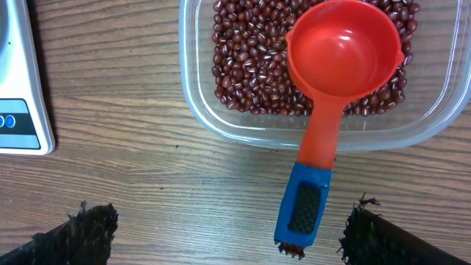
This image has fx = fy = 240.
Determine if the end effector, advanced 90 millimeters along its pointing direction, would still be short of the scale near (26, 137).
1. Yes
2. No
1
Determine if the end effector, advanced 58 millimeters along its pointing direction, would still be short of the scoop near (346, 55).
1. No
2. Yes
2
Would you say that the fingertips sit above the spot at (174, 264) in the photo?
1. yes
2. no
1
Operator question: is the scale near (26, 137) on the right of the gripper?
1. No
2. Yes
1
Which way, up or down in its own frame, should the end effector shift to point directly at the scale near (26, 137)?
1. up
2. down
2
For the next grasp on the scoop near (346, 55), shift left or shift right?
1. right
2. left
1
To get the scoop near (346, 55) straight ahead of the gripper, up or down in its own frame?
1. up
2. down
1
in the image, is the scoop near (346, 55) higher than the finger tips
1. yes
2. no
1
